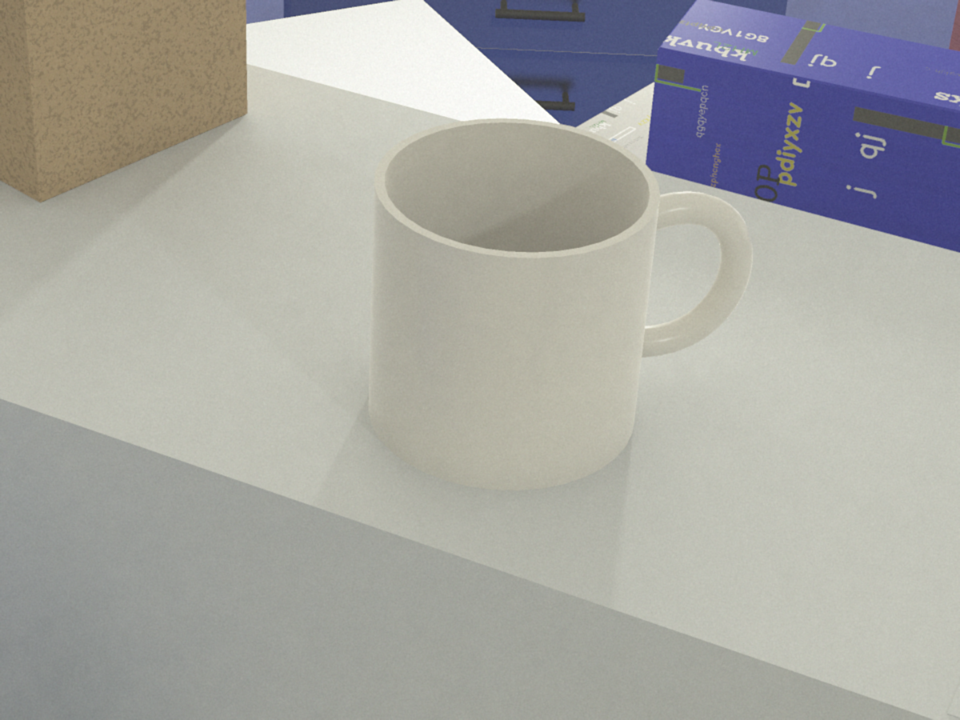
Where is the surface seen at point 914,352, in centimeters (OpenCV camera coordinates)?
(14.5, -0.3, 68.0)

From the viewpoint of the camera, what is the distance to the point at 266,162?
2.515 feet

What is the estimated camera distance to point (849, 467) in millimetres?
624

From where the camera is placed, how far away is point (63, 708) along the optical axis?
69.6 cm

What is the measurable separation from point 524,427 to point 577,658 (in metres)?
0.07

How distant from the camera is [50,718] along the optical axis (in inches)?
27.64

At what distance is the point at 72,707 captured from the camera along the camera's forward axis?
0.69 metres

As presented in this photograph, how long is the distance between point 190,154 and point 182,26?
49 millimetres

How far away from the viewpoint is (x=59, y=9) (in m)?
0.70

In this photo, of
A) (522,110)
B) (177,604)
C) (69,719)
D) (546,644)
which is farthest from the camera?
(522,110)

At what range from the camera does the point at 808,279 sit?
2.348 feet

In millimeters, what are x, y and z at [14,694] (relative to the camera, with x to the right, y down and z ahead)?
(-161, 116, 704)

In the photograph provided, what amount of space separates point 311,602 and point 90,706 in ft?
0.39

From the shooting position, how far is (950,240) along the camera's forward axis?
2.666 ft

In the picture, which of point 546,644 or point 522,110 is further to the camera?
point 522,110

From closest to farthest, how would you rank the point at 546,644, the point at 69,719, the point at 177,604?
the point at 546,644 → the point at 177,604 → the point at 69,719

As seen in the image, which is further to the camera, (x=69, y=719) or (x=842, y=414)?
(x=69, y=719)

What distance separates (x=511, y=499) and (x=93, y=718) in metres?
0.18

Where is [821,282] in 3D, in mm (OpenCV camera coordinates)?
(120, -27, 714)

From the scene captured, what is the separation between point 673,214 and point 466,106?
814 millimetres

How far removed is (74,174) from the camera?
0.74 m

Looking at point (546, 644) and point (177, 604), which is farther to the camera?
point (177, 604)

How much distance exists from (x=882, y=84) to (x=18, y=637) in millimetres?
389
